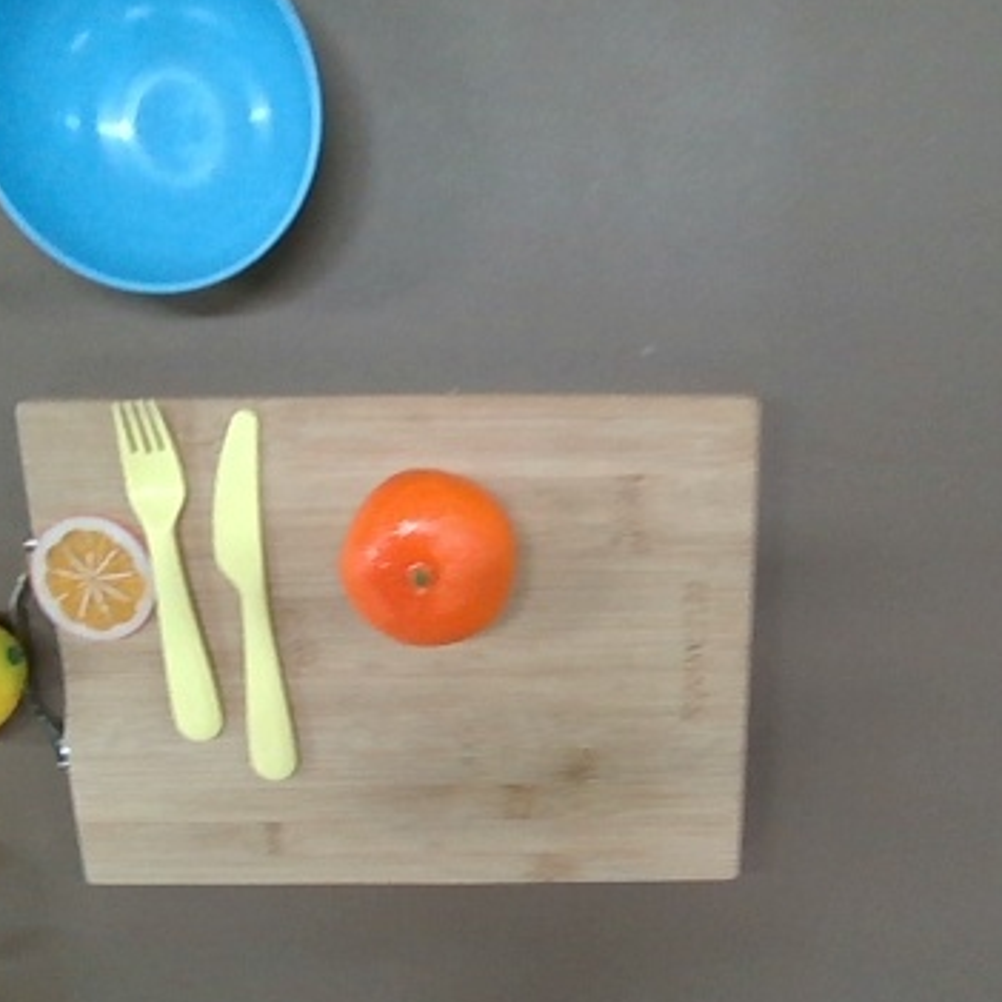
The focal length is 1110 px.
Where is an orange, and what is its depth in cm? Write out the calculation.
Position in the image: (429, 543)
Edges: (341, 556), (515, 556)
Apparent size = 515 - 341 = 174 px
Physical size ≈ 7.3 cm
Distance from the camera = focal length · physical size / apparent size = 1110 · 7.3 / 174 = 46.6 cm
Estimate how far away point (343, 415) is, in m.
0.49
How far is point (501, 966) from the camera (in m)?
0.59
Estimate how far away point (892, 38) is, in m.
0.46
